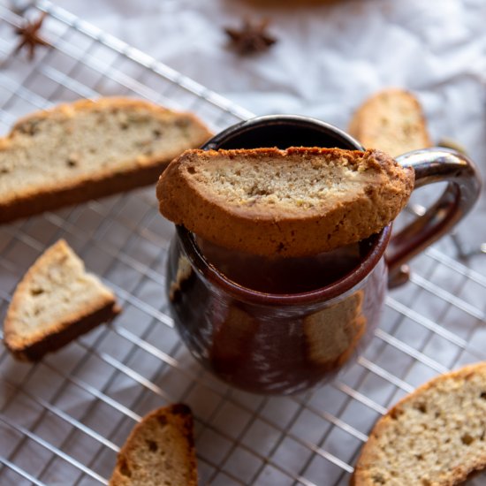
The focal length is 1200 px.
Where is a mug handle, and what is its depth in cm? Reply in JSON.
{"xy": [438, 211], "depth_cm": 46.5}
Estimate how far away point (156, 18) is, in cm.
61.5
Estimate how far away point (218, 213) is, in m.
0.381
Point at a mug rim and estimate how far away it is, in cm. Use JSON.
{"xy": [282, 297], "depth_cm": 39.9}
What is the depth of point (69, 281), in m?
0.518
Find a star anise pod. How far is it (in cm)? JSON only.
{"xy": [251, 37], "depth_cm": 59.8}
